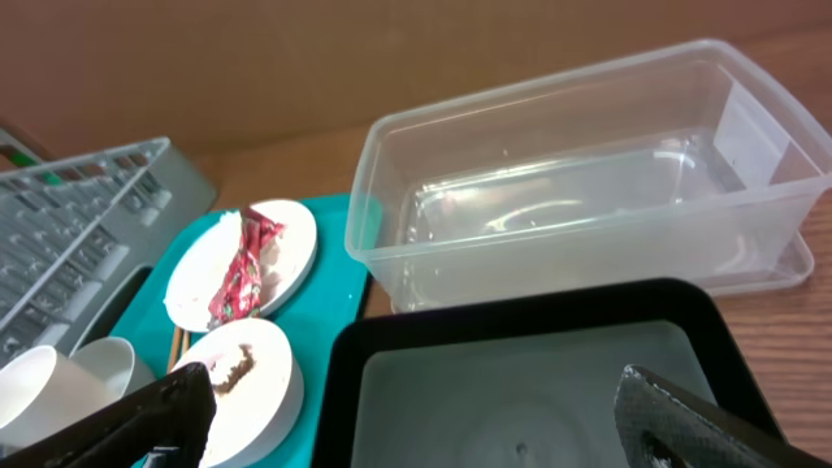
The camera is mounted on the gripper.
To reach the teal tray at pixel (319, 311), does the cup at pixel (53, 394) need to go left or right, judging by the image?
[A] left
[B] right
[B] right
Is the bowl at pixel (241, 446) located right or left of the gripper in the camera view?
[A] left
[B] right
[A] left
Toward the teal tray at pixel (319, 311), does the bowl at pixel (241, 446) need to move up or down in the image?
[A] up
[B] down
[A] up
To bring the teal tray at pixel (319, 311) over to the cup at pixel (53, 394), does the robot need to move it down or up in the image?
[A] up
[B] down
[B] down
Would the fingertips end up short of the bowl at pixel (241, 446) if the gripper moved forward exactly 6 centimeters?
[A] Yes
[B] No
[A] Yes
